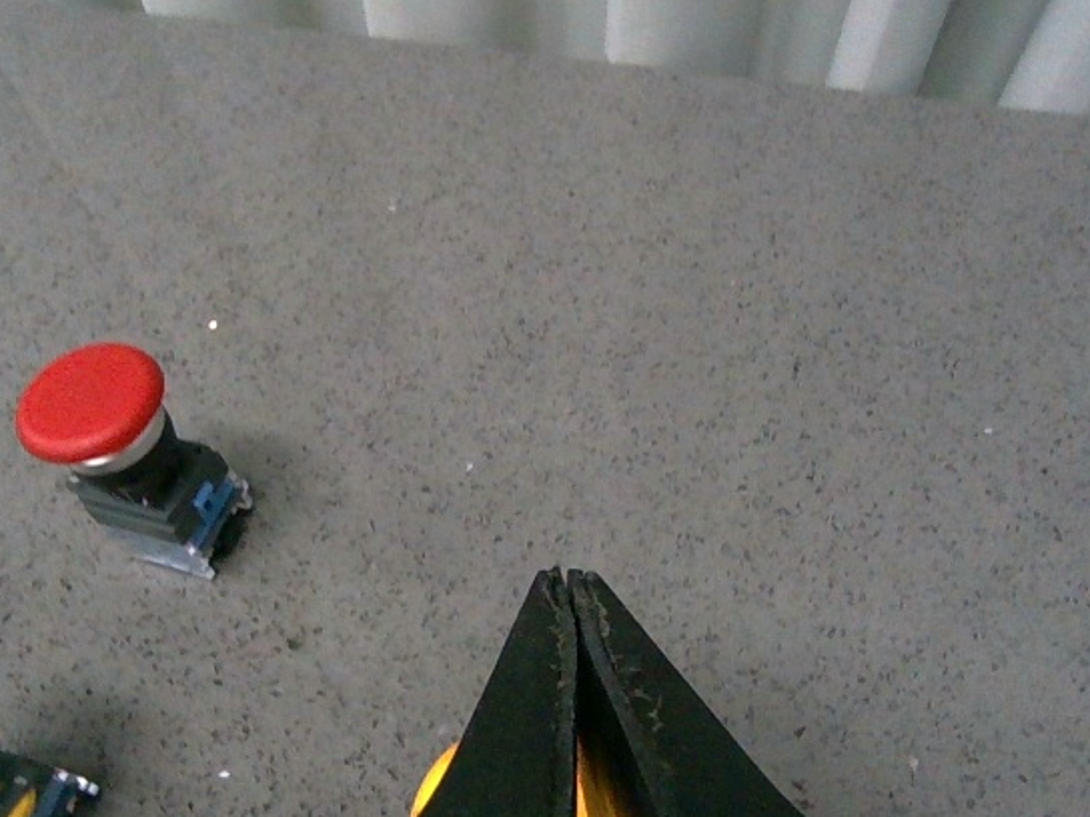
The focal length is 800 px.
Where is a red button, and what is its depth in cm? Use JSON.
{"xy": [93, 401], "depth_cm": 20.8}
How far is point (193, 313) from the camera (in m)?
0.326
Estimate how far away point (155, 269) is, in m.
0.345
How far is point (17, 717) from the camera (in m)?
0.229
